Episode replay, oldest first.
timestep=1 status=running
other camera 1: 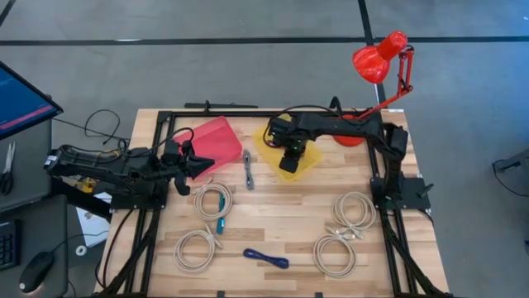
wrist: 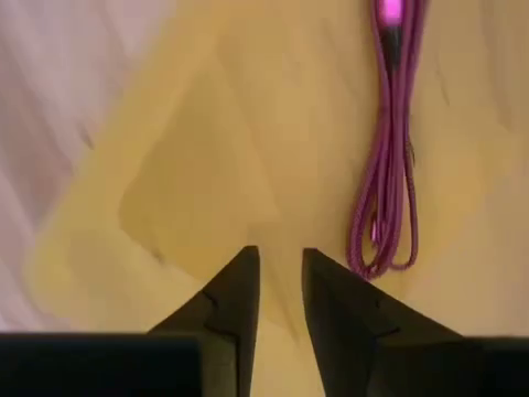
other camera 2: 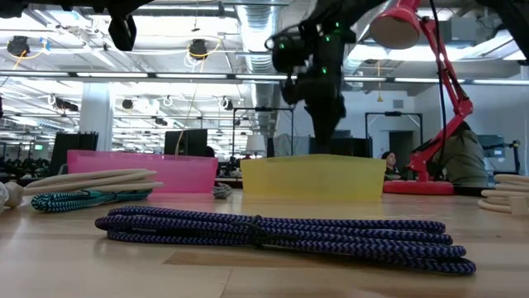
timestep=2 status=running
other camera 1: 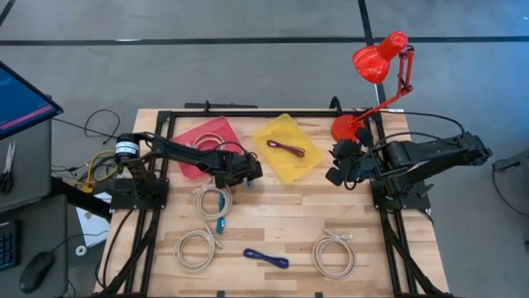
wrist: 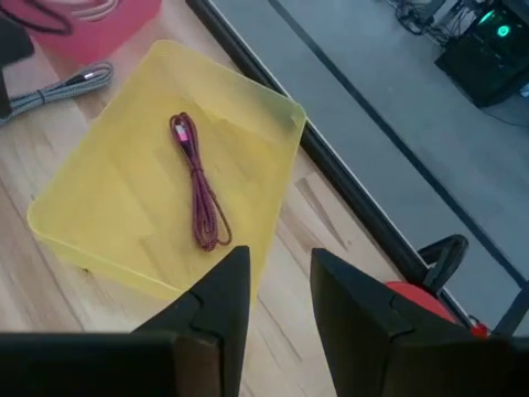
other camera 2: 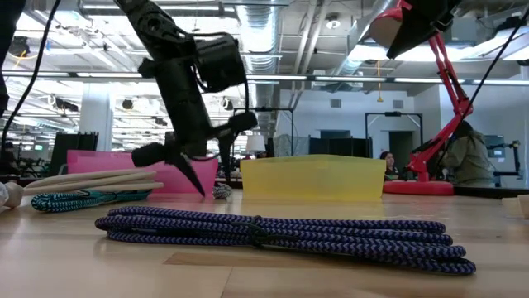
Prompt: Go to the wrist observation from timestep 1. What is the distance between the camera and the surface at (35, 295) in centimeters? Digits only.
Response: 20.6

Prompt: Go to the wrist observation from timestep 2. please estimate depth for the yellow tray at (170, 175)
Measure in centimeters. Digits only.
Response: 38.7

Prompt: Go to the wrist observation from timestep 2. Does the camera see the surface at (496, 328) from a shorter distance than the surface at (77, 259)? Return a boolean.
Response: false

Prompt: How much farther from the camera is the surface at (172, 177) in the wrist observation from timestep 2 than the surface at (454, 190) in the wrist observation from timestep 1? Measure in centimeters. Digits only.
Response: 18.5

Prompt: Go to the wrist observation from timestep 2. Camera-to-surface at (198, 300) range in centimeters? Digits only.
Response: 7.0

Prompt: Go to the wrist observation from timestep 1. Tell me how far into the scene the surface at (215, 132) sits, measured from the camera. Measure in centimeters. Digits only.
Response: 18.9

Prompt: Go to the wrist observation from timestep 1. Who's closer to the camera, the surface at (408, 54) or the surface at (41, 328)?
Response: surface at (408, 54)

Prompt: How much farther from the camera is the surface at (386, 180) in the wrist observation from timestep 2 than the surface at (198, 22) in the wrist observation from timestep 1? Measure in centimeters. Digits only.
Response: 160.4

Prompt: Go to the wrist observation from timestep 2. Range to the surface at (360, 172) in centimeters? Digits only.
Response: 173.9

